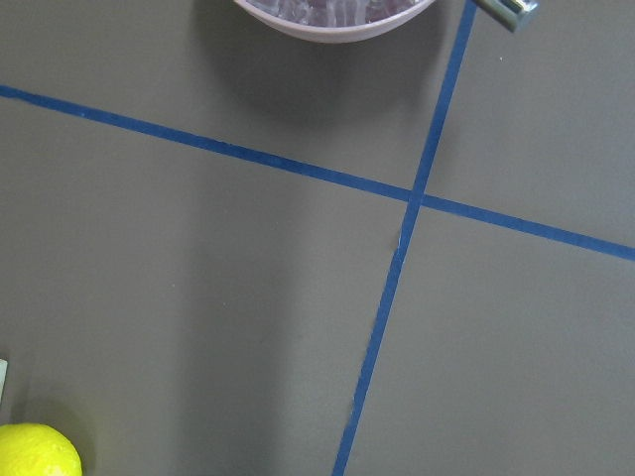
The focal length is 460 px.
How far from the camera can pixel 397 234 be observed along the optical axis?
38.3 cm

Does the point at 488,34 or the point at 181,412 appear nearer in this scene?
the point at 488,34

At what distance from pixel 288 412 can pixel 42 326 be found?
0.752 feet

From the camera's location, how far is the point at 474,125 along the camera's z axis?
0.374 m

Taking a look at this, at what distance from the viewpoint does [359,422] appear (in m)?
0.396

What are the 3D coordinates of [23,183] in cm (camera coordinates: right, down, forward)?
(-25.5, -4.5, 39.5)

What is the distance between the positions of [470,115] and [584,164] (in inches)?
3.96

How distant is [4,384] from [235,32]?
1.214ft

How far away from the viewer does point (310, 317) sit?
15.42 inches

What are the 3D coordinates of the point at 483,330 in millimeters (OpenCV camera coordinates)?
(139, 79, 386)

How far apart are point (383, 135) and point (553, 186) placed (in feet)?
0.475

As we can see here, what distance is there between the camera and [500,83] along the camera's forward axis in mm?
371

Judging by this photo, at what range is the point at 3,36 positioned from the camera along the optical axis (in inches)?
15.23

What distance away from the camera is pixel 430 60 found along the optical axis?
37.2 cm

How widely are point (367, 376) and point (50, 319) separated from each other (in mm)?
282

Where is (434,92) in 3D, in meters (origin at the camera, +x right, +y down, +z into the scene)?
(0.094, -0.117, 0.374)

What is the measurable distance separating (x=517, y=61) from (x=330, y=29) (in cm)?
17.6

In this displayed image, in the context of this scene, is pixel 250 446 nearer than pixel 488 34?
No

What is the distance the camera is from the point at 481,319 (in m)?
0.385

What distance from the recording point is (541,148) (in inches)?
14.68
